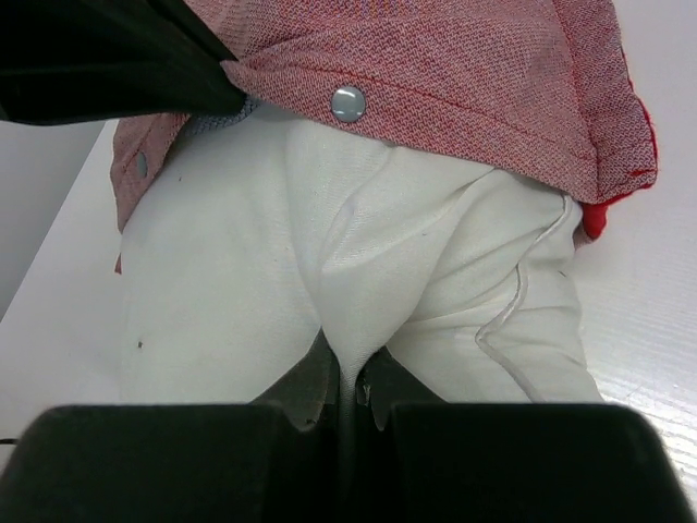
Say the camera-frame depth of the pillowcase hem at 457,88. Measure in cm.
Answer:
I'd say 14 cm.
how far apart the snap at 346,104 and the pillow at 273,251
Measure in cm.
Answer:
Roughly 6 cm in a straight line.
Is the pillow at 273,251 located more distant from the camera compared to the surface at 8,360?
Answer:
No.
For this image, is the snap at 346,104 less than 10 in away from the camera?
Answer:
Yes.
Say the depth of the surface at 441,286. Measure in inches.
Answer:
Looks like 6 in.
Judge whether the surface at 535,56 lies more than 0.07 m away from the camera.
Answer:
Yes.
